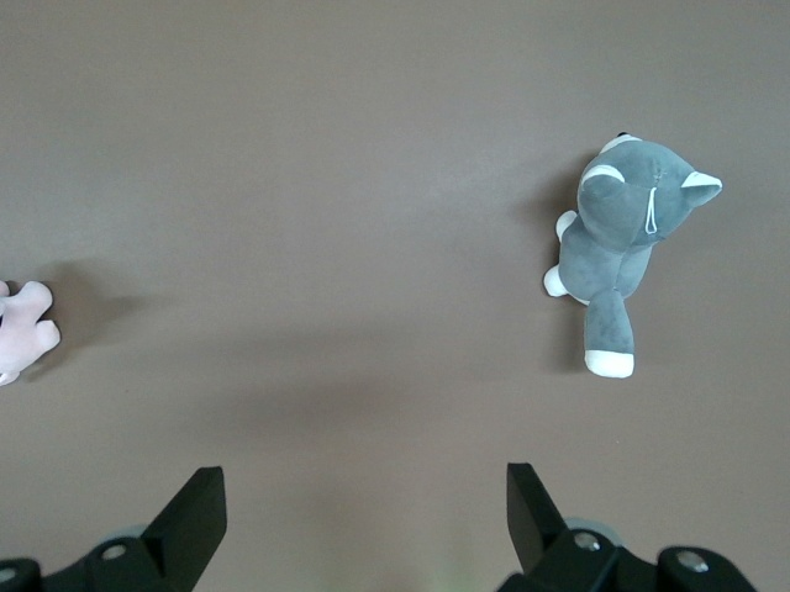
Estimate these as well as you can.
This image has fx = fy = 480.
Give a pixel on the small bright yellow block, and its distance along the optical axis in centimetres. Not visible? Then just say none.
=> none
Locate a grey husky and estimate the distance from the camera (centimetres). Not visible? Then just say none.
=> [623, 247], 51.4 cm
